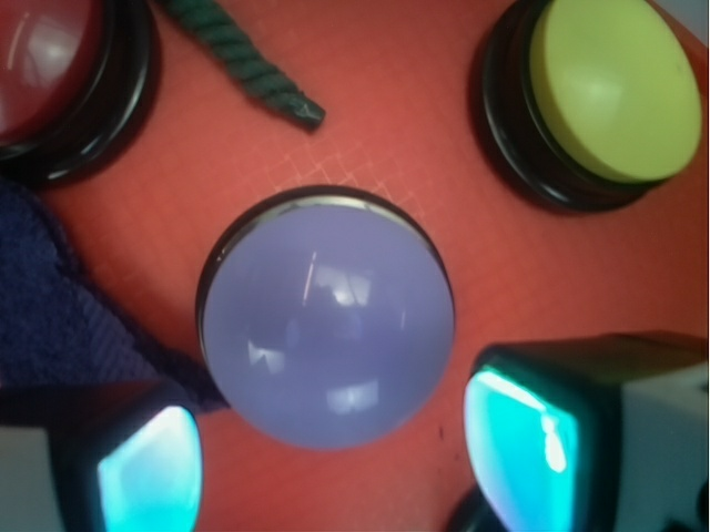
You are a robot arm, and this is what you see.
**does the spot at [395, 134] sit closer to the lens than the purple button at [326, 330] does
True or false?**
False

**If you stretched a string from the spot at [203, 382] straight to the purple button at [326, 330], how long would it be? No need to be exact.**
54 millimetres

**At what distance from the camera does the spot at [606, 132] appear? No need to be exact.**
105 millimetres

